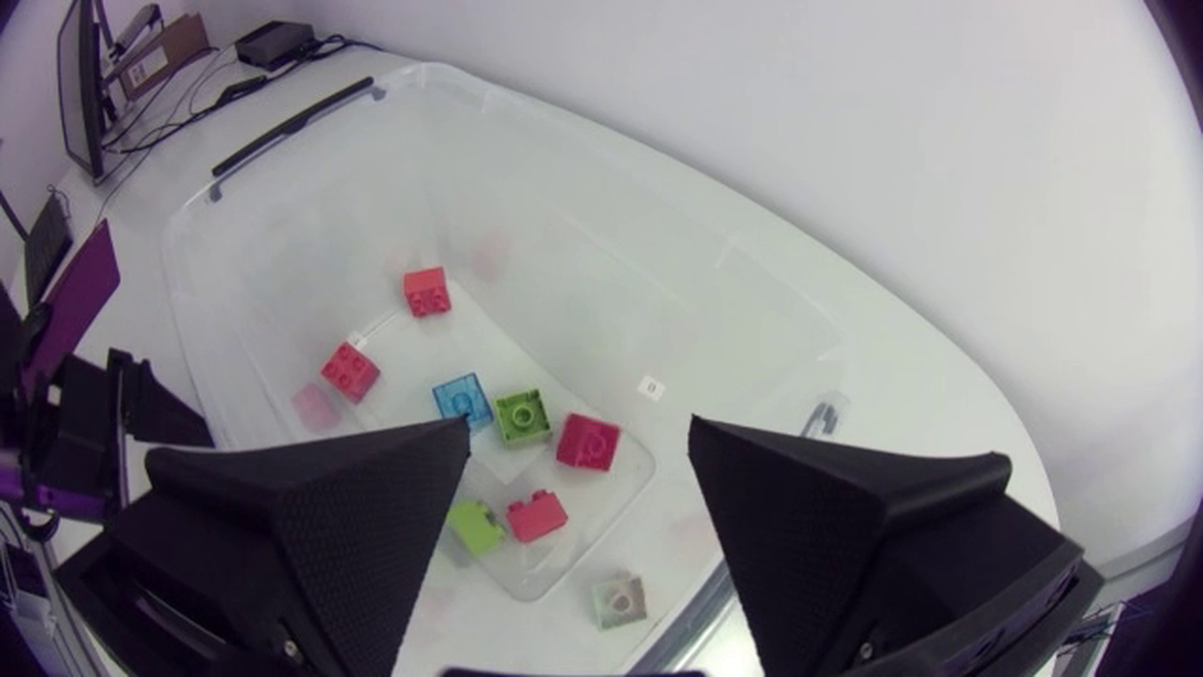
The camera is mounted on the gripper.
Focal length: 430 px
<question>Set the gripper width for the pink brick @ x=587, y=442: how wide is it?
a) 3.6 cm
b) 6.4 cm</question>
<answer>a) 3.6 cm</answer>
<question>which is nearer, the pink brick @ x=587, y=442 or the container @ x=621, y=245
a) the pink brick
b) the container</question>
<answer>b) the container</answer>
